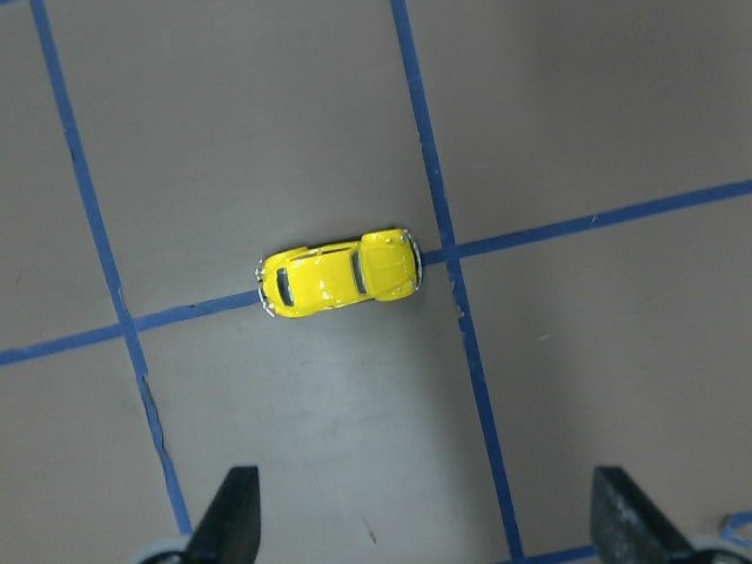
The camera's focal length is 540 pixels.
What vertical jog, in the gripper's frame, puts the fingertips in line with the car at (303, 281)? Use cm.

up: 3.9

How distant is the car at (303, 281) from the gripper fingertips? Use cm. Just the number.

19.7

